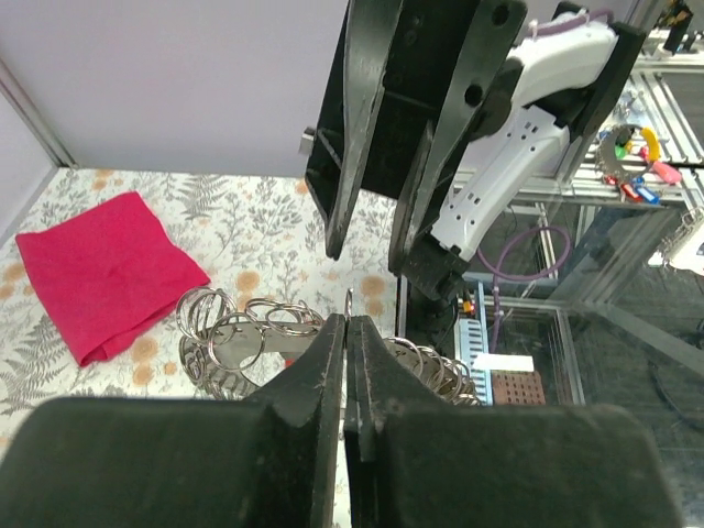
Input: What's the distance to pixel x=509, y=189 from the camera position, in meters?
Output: I'd estimate 0.52 meters.
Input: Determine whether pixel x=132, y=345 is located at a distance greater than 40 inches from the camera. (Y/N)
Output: N
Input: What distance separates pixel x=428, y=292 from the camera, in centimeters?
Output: About 55 centimeters.
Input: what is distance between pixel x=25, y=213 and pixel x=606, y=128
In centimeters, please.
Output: Approximately 117 centimeters.
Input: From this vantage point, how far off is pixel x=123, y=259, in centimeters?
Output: Somewhere near 71 centimeters.
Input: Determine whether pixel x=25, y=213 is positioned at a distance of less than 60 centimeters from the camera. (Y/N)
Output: N
